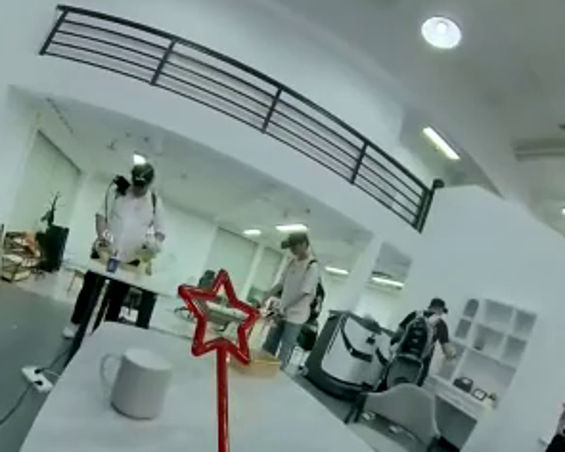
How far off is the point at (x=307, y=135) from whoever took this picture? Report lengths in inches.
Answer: 170.1
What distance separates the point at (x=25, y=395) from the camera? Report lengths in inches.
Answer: 39.6
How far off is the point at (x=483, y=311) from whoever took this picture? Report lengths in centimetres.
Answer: 326.1
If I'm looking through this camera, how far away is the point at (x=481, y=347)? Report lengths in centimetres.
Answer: 308.4
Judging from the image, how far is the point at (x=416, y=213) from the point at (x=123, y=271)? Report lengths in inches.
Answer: 187.5
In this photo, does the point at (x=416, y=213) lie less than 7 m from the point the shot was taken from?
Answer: Yep.
